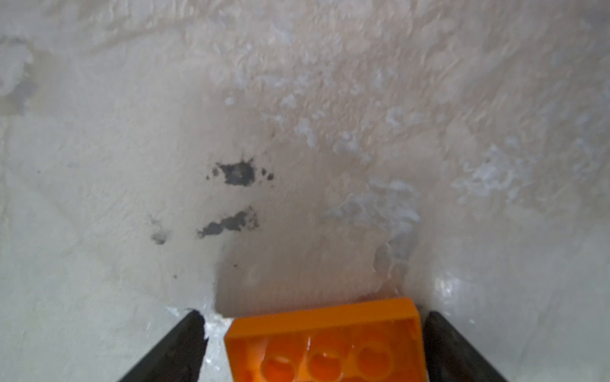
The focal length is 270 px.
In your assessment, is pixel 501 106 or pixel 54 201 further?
pixel 54 201

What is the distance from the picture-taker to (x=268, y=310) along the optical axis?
0.343 feet

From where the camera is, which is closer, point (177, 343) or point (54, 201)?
point (177, 343)

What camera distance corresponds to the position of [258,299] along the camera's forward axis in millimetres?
104

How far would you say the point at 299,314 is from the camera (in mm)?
97

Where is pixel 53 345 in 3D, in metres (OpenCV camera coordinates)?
(-0.106, 0.061, 0.120)

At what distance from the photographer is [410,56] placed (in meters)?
0.083

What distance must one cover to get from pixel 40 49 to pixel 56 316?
3.87 inches

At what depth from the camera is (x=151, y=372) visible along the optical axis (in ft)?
0.230

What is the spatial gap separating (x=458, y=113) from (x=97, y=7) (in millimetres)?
126

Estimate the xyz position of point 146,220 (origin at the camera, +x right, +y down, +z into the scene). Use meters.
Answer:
(-0.060, 0.010, 0.104)

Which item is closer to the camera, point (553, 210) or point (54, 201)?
point (553, 210)

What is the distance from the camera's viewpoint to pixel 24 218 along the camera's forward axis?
0.110 m

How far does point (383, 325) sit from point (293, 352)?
31 millimetres

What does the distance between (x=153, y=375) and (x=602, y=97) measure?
0.147 meters

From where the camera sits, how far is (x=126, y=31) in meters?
0.093

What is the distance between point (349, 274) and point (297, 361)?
3.1 centimetres

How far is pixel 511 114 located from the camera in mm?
82

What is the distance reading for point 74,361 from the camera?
0.120 meters

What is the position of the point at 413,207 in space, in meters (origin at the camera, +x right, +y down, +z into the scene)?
(0.037, 0.005, 0.091)

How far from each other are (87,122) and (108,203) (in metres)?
0.029
